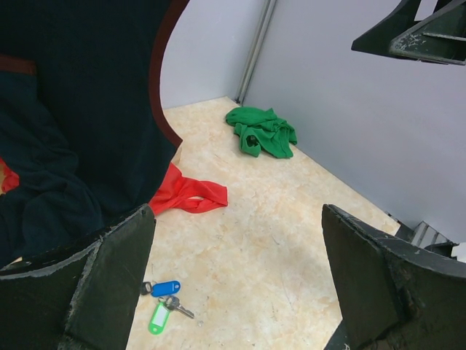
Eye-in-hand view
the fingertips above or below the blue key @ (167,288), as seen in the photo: above
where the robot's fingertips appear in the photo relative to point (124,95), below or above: below
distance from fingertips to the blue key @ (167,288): 36.7 cm
